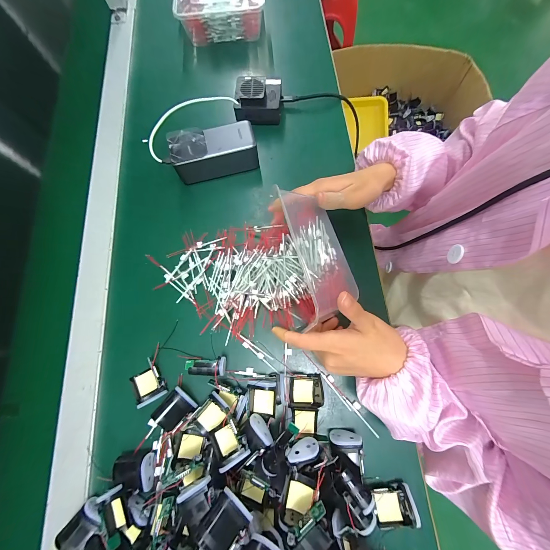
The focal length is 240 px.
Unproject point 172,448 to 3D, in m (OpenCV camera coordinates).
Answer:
(-0.125, 0.210, 0.294)

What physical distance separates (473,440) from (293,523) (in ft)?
0.638

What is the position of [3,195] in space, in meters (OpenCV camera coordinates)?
(-0.843, -0.247, 0.750)

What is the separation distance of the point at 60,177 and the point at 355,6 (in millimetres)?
1305

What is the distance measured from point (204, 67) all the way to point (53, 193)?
72.8 centimetres

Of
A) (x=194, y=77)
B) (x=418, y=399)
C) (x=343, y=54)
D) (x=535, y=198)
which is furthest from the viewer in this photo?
(x=343, y=54)

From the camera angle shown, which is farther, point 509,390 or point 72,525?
point 72,525

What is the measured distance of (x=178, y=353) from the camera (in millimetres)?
329

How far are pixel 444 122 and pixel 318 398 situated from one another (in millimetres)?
1290

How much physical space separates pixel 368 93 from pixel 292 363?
48.19 inches

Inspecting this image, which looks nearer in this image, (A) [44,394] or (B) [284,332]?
(B) [284,332]

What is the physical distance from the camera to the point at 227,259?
0.344 meters

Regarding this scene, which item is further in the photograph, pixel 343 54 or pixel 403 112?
pixel 403 112

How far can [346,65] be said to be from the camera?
943mm

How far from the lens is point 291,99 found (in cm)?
42.7

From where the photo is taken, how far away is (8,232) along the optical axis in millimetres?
762

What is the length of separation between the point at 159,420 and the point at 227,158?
0.363 meters

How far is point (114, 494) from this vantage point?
260 millimetres

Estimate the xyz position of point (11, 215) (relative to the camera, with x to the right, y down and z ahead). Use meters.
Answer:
(-0.829, -0.187, 0.761)

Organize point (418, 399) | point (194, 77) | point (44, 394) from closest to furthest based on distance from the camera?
point (418, 399) < point (194, 77) < point (44, 394)

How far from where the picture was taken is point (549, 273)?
0.179 m

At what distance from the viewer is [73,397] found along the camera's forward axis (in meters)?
0.313

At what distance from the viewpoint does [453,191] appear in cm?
26.4
